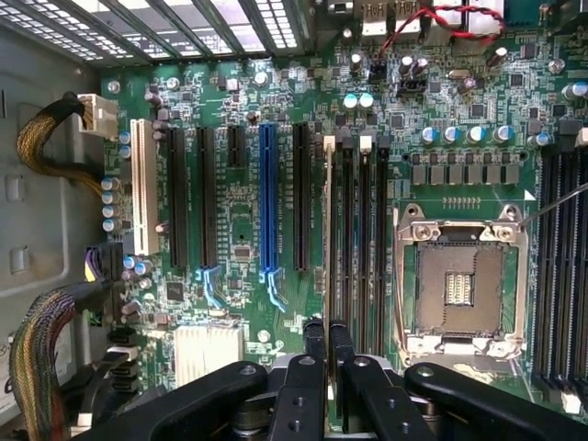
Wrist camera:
- Depth to the spot at pixel (156,416), please. Use m. A rough figure will do.
- The camera is 0.08 metres from the spot at pixel (156,416).
- the depth at the spot at pixel (477,355)? Use m. A rough figure will do.
- I'd estimate 0.22 metres.
- Along the viewing direction, how far away is the spot at pixel (222,227)? Use m. A rough figure will do.
- Maybe 0.24 metres.
- What depth does the camera see the spot at pixel (292,298) at? Use m. A rough figure will do.
- Maybe 0.23 metres.
- In three-dimensional space, how far apart are the spot at pixel (238,153) and the spot at pixel (222,227)? Use m. A rough figure will do.
- About 0.05 metres.
